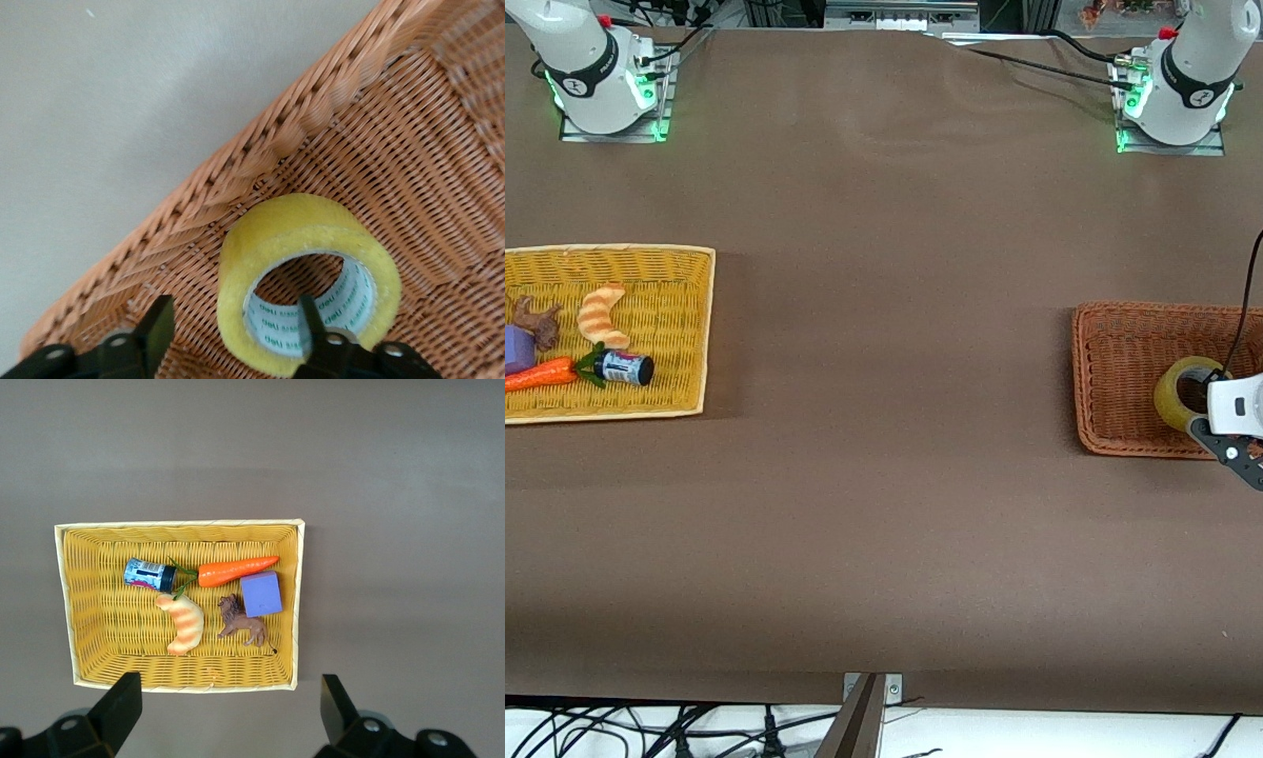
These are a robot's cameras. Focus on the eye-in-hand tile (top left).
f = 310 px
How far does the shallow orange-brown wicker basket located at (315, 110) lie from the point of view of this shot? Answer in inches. 5.9
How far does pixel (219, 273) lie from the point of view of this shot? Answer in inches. 7.1
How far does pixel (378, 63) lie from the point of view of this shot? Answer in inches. 6.3
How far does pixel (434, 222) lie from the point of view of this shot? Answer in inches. 9.1
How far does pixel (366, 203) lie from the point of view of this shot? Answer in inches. 8.7
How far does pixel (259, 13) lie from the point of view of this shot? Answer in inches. 7.0
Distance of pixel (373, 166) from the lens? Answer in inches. 8.3
